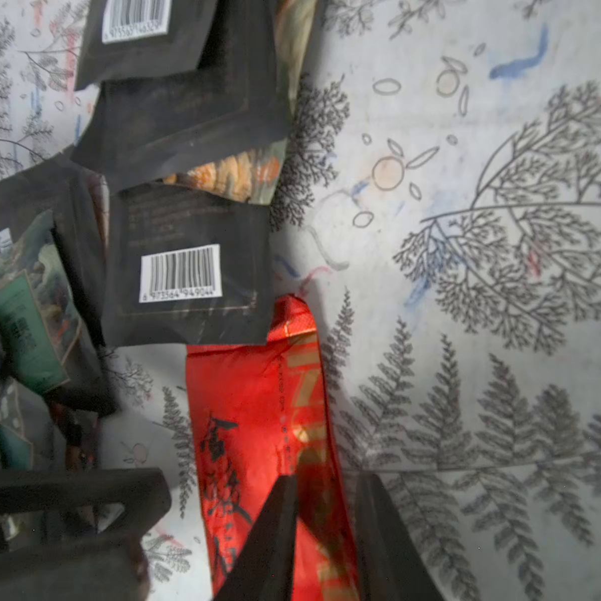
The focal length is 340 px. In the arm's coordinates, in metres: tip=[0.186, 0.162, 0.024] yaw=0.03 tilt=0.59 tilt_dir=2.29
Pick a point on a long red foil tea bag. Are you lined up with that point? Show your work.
Long red foil tea bag: at (261, 415)
Where the gripper would land: (333, 484)
Gap right in the image ~ -0.024 m
Gap up in the image ~ 0.016 m
Image right, in the arm's axes = (cos(yaw), sin(yaw)) = (cos(0.03), sin(0.03)) = (1.000, 0.030)
Image up, in the arm's axes = (-sin(yaw), cos(yaw)) = (-0.030, 1.000)
Move = gap right * image right + gap up * image up = -0.024 * (1.000, 0.030) + 0.016 * (-0.030, 1.000) = (-0.024, 0.015) m
Target = tip + move = (0.186, 0.162) + (-0.024, 0.015) = (0.162, 0.177) m
Distance to move = sqrt((-0.024)**2 + 0.015**2) = 0.028 m
Lined up (within 0.02 m)? 0.028 >= 0.02, so no
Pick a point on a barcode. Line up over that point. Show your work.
Barcode: at (188, 271)
Where the gripper would land: (333, 484)
Gap right in the image ~ -0.052 m
Gap up in the image ~ 0.059 m
Image right, in the arm's axes = (cos(yaw), sin(yaw)) = (cos(0.03), sin(0.03)) = (1.000, 0.030)
Image up, in the arm's axes = (-sin(yaw), cos(yaw)) = (-0.030, 1.000)
Move = gap right * image right + gap up * image up = -0.052 * (1.000, 0.030) + 0.059 * (-0.030, 1.000) = (-0.054, 0.057) m
Target = tip + move = (0.186, 0.162) + (-0.054, 0.057) = (0.132, 0.219) m
Distance to move = sqrt((-0.054)**2 + 0.057**2) = 0.079 m
Lined up to begin with (within 0.02 m)? 0.079 >= 0.02, so no
